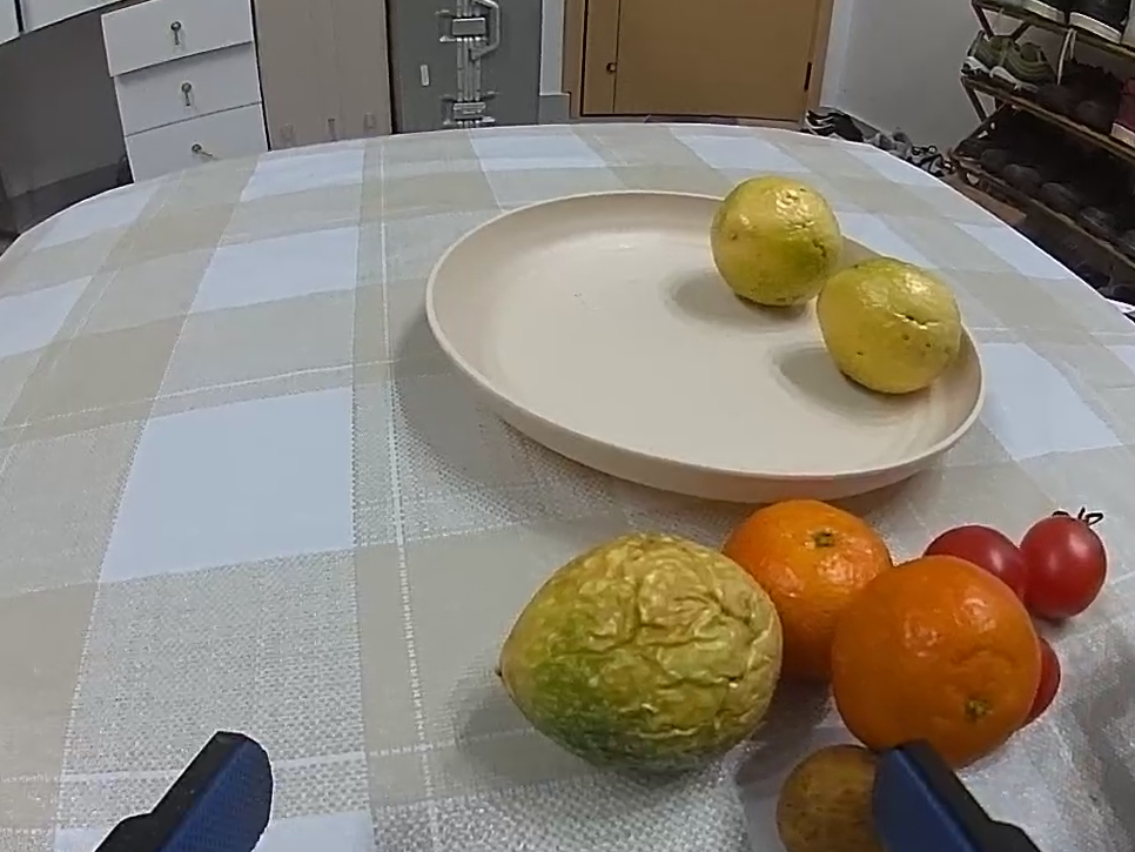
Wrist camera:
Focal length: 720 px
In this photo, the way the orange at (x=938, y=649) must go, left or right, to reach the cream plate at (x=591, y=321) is left.
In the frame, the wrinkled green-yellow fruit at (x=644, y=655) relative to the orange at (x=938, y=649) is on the left.
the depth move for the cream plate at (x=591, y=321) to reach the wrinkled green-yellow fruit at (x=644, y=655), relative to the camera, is closer
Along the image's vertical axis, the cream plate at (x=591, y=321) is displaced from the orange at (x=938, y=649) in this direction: up.
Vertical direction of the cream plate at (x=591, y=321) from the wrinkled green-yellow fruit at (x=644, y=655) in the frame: up
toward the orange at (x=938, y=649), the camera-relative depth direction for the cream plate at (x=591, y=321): closer
